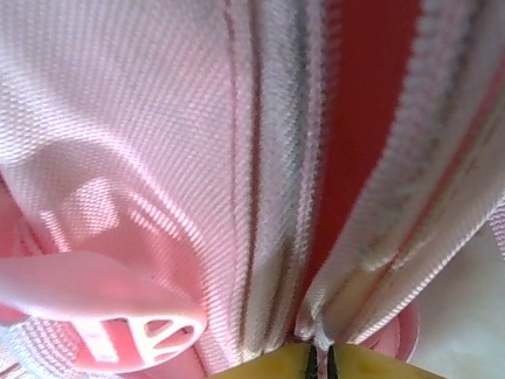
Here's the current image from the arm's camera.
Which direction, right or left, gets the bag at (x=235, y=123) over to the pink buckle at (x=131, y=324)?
left

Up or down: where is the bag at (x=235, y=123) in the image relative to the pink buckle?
up

